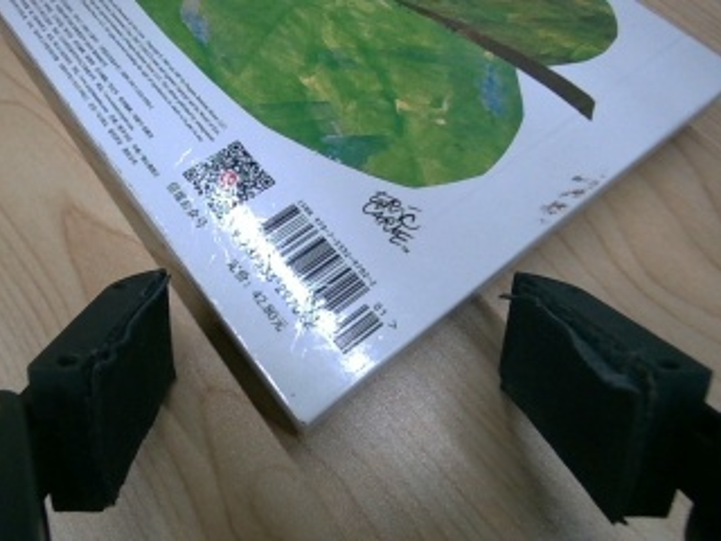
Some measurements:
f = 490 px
Suppose someone rolled the QR code directly at the book. Would it head toward the right or left of the photo? -> right
Would the QR code survive a crop that discards the left half of the image? -> no
